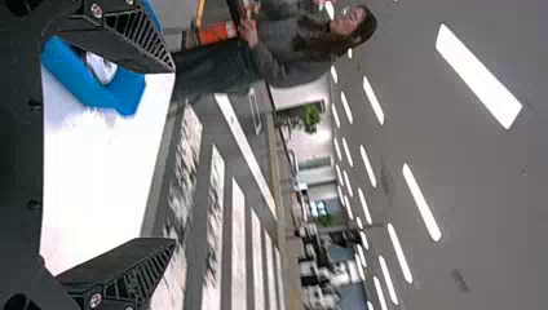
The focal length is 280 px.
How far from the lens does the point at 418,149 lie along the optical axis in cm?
387.4

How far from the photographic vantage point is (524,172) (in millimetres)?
2184

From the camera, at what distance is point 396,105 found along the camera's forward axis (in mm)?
4301

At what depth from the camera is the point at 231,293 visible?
3001 mm

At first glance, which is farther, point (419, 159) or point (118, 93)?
point (419, 159)

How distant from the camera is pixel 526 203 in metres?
2.201

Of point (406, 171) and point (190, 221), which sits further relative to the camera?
point (406, 171)

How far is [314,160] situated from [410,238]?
12.000ft

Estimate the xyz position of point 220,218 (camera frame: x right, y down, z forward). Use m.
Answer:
(-0.642, 0.728, 3.135)

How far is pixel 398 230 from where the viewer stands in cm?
500.8

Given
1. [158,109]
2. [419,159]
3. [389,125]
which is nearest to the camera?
[158,109]

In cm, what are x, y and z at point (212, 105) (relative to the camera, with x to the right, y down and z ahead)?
(-86.3, -64.5, 371.5)

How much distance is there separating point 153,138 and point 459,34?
2969mm

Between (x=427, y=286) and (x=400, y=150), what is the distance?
2.082m

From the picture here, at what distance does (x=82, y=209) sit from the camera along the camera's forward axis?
16.76 inches

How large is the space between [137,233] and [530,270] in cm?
300.7

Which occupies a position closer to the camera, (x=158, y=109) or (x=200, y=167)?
(x=158, y=109)

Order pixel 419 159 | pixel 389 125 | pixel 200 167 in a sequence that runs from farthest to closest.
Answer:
pixel 389 125, pixel 419 159, pixel 200 167

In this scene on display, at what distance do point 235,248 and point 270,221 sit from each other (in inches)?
89.99

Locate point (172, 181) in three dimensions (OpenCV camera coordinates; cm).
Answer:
(-86.1, 22.6, 229.1)

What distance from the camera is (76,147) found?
442 mm

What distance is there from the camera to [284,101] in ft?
25.377

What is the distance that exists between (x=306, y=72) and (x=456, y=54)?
1.918 meters
